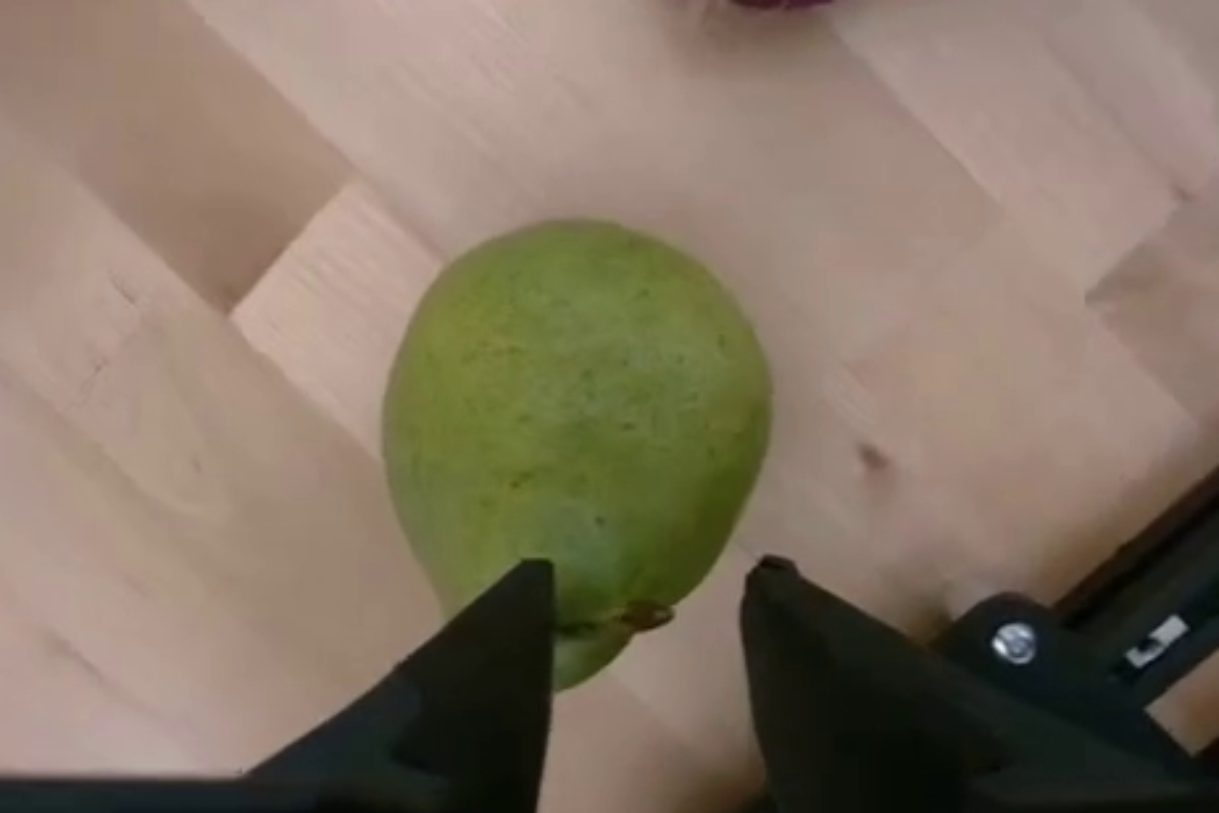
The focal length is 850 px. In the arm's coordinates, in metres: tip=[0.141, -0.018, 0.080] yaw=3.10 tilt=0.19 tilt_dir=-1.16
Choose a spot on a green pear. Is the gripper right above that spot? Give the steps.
Green pear: pixel (577, 435)
Spot straight below the gripper: (660, 576)
Gap right in the image ≈ -0.012 m
Gap up in the image ≈ 0.018 m
Image right, in the arm's axes = (cos(yaw), sin(yaw)) = (cos(3.10), sin(3.10)) = (-0.999, 0.042)
Image up, in the arm's axes = (-sin(yaw), cos(yaw)) = (-0.042, -0.999)
Move = gap right × image right + gap up × image up = -0.012 × (-0.999, 0.042) + 0.018 × (-0.042, -0.999) = (0.011, -0.018) m
New position = tip + move = (0.141, -0.018) + (0.011, -0.018) = (0.152, -0.036) m
Distance to move = √(0.011² + (-0.018)²) = 0.021 m
Lined up (within 0.02 m)? 0.021 ≥ 0.02, so no
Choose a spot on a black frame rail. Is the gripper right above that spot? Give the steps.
Black frame rail: pixel (1212, 524)
Spot straight below the gripper: (660, 576)
Gap right in the image ≈ 0.121 m
Gap up in the image ≈ -0.012 m (as if seen from straight overhead; perspective puts the point's pixel above the landing spot)
Image right, in the arm's axes = (cos(yaw), sin(yaw)) = (cos(3.10), sin(3.10)) = (-0.999, 0.042)
Image up, in the arm's axes = (-sin(yaw), cos(yaw)) = (-0.042, -0.999)
Move = gap right × image right + gap up × image up = 0.121 × (-0.999, 0.042) + (-0.012) × (-0.042, -0.999) = (-0.120, 0.017) m
New position = tip + move = (0.141, -0.018) + (-0.120, 0.017) = (0.021, -0.001) m
Distance to move = √((-0.120)² + 0.017²) = 0.121 m
Lined up (within 0.02 m)? 0.121 ≥ 0.02, so no
